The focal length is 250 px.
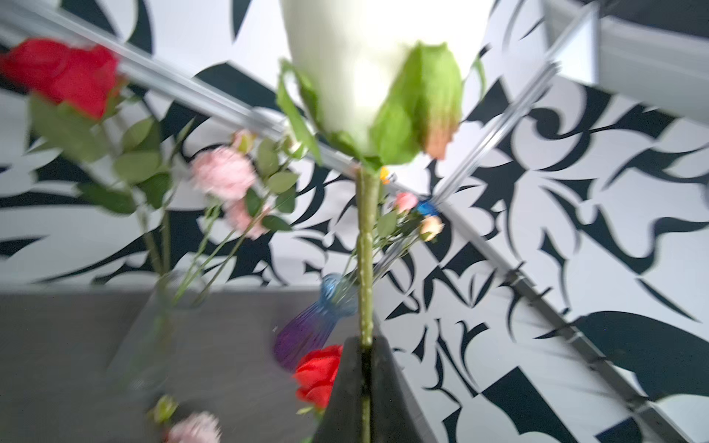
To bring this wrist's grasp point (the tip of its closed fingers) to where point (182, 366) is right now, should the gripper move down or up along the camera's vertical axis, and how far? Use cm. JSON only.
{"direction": "down", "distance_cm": 21.5}

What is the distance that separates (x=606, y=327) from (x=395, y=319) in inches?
22.80

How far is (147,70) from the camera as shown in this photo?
33.0 cm

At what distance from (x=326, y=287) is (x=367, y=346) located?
46.4 centimetres

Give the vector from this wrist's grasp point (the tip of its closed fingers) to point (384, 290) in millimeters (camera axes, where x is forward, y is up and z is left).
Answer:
(888, -239, -85)

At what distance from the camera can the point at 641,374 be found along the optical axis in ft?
1.697

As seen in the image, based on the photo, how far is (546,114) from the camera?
0.735 metres

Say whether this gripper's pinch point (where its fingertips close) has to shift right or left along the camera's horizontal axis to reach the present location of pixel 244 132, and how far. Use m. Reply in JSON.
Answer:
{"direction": "left", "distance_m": 0.168}

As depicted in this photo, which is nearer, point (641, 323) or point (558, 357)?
point (641, 323)

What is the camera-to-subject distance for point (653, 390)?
0.502 m

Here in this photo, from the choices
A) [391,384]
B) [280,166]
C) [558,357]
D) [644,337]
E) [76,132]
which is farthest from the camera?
[558,357]

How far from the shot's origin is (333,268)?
0.868m

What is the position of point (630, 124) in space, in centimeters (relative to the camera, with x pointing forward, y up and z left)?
(60.9, 20.1, -65.8)

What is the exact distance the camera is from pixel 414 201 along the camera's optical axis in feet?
1.969

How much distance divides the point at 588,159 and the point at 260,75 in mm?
799

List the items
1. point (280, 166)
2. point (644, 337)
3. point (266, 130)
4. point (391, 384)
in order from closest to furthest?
1. point (391, 384)
2. point (280, 166)
3. point (266, 130)
4. point (644, 337)

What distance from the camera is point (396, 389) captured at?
0.067m

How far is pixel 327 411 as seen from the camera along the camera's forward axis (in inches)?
2.37

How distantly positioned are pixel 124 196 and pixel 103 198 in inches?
0.65

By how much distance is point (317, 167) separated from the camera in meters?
0.584

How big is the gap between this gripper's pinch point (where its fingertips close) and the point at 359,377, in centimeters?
2.3

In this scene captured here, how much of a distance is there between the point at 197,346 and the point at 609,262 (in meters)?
0.928

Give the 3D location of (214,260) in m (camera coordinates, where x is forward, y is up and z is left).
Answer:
(0.597, -0.109, 0.360)

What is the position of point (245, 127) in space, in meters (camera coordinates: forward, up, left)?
(0.424, 0.135, 0.204)

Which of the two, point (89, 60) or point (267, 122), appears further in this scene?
point (267, 122)

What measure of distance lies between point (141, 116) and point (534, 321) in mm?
923
